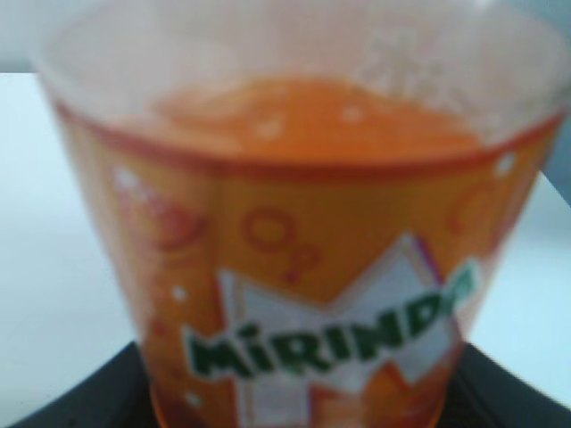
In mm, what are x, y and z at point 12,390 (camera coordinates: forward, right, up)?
(137, -85, -59)

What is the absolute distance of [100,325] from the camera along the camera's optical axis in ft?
0.509

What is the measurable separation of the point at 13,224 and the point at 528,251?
222 mm

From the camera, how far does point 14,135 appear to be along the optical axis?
0.248 meters

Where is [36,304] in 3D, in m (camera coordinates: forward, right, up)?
(0.162, -0.091, -0.038)

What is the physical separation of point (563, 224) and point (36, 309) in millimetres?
219

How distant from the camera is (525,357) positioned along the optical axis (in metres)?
0.149

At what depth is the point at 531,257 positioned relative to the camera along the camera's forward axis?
0.605ft

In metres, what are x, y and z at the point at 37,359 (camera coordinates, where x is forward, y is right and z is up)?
(0.145, -0.081, -0.053)

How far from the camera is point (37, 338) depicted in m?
0.151

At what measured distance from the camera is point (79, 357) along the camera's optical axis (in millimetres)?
146

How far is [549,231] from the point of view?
0.640 ft

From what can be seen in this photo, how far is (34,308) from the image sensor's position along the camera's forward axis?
16.1 cm

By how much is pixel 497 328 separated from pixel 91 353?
141mm

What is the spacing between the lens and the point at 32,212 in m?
0.200

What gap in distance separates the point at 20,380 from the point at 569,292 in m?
0.196
